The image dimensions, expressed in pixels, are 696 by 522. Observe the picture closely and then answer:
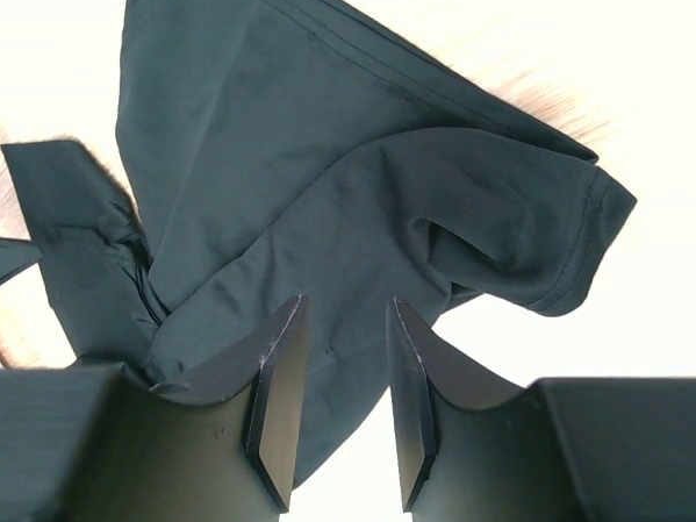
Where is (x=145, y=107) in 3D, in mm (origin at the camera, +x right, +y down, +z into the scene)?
(-140, -106, 313)

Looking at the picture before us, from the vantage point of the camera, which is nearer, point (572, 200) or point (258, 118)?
point (572, 200)

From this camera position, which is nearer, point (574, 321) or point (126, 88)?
point (574, 321)

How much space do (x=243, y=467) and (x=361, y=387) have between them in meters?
0.249

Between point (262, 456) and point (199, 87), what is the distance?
0.268 metres

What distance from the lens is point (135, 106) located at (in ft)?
1.040

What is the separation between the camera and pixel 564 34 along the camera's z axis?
0.627 ft

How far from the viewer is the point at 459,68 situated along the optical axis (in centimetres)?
21.5

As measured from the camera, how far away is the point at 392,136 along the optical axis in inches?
9.08

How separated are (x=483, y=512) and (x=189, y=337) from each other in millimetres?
325

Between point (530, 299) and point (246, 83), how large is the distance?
7.89 inches

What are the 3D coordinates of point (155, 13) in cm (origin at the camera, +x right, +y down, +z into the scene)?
(-12.2, -15.7, 28.4)

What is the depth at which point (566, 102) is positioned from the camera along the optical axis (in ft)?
0.653

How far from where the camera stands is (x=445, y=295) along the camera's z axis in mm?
249

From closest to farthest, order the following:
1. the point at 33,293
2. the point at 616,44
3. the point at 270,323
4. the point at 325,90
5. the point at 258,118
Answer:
the point at 270,323, the point at 616,44, the point at 325,90, the point at 258,118, the point at 33,293

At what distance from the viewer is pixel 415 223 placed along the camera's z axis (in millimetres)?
225

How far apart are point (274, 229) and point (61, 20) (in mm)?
224

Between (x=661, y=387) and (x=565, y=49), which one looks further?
(x=565, y=49)

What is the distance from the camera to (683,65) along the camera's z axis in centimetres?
17.6

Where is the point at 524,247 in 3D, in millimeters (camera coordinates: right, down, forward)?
(78, -6, 199)

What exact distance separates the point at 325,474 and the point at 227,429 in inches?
13.09

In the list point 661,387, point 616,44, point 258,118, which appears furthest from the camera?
point 258,118

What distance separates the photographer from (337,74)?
0.798ft
